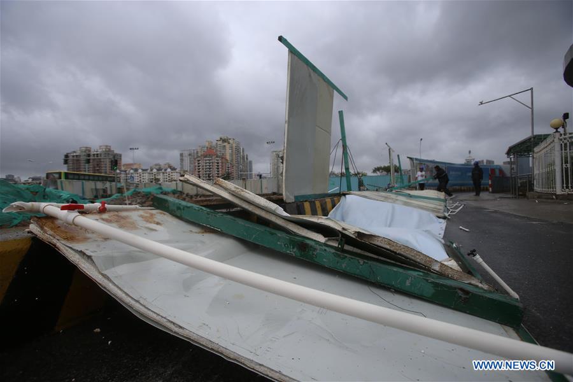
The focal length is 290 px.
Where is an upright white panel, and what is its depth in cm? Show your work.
Position in the image: (307, 131)
Opposite edges: (305, 63), (305, 193)
Span in the image = 193 − 63 = 130 px
Real span ≈ 212.0 cm
Distance = focal length × real span ÷ span in the image = 290 × 212.0 ÷ 130 = 472.9 cm
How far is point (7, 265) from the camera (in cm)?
208.8
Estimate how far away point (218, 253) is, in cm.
262.1
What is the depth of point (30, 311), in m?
2.17
